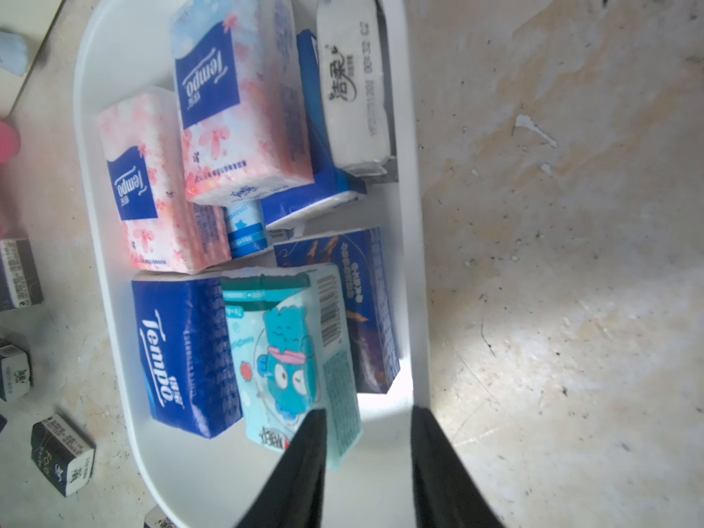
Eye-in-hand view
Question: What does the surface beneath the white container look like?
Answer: It is a beige-brown, mottled, stone-like surface with scattered specks and dirt.

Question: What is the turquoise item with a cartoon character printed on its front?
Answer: A small packet with cartoon packaging

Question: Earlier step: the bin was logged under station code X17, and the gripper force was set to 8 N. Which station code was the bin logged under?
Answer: The bin was logged under station code X17.

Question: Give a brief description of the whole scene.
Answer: A white container with rounded corners holds several packs, including pink floral and dark blue Tempo packs, a turquoise cartoon packet and a white pack. It sits on a mottled, speckled surface, with a few small dark boxes to its left. Two dark gripper fingers reach in from the bottom of the view.

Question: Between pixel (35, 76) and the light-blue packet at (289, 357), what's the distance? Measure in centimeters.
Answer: 34.0

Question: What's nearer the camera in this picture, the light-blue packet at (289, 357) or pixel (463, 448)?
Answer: light-blue packet at (289, 357)

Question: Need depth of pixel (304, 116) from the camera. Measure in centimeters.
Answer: 11.7

